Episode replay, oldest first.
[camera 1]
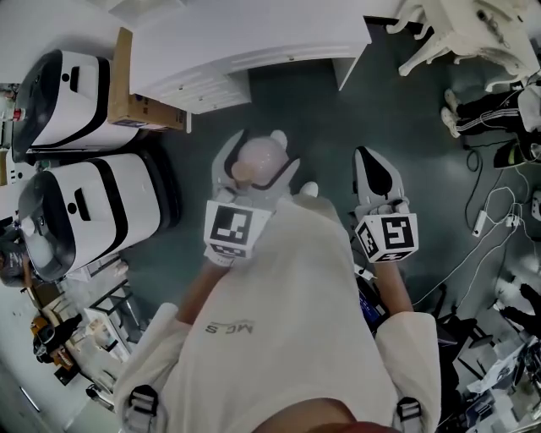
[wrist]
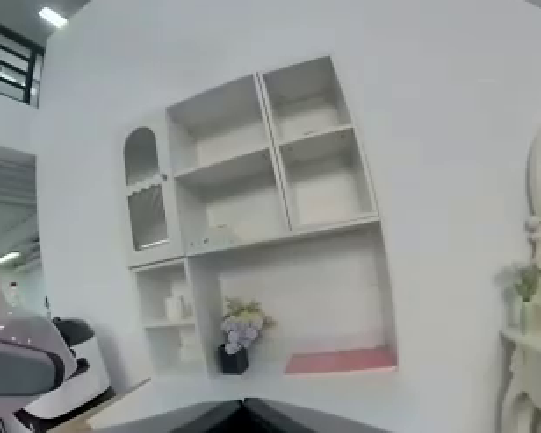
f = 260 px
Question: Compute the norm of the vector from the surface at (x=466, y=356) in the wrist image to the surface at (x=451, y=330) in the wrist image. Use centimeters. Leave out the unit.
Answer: 14.2

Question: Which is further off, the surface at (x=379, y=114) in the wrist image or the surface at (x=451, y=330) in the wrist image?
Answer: surface at (x=379, y=114) in the wrist image

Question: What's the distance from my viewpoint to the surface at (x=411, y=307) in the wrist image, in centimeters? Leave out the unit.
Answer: 97.1

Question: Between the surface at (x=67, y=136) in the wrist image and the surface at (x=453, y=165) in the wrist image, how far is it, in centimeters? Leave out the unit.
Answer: 219.6

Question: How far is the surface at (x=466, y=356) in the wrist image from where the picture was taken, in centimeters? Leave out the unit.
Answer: 88.2

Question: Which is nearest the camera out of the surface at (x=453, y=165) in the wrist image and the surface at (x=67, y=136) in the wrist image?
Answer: surface at (x=453, y=165) in the wrist image

